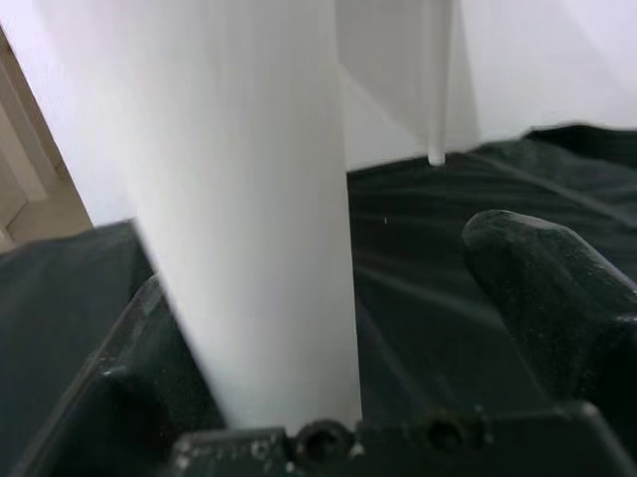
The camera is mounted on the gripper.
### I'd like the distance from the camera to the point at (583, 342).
6.0 cm.

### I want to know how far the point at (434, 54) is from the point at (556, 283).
63.8 cm.

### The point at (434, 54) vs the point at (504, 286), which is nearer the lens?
The point at (504, 286).

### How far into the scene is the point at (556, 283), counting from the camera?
6.5 cm.

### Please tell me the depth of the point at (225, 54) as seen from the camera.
5.5 cm.

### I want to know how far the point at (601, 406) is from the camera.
6.0 cm.

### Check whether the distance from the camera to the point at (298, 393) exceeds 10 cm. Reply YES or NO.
NO.

